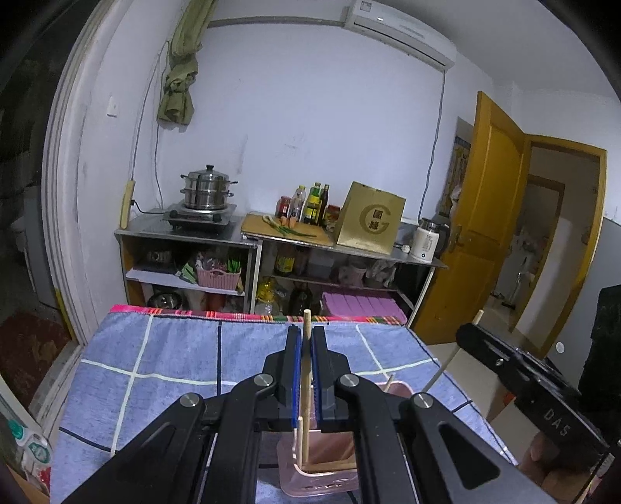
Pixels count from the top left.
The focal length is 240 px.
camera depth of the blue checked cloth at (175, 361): 0.36 m
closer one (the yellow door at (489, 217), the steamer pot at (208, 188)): the steamer pot
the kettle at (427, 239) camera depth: 1.21 m
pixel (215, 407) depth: 0.07 m
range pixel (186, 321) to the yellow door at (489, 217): 1.84 m
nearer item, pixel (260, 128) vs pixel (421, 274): pixel (260, 128)
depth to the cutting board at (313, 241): 1.13 m
